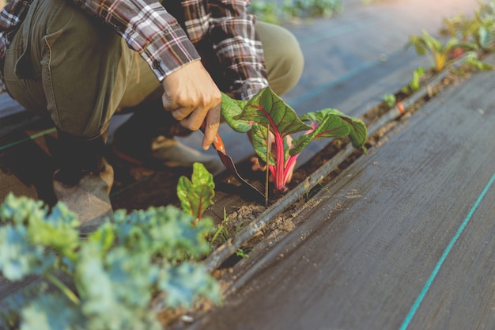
the young plant sprout at (x=284, y=128) end-to-end length ... 0.28 meters
the young plant sprout at (x=284, y=128) ↔ the red trowel handle at (x=216, y=141) distance ... 0.15 meters
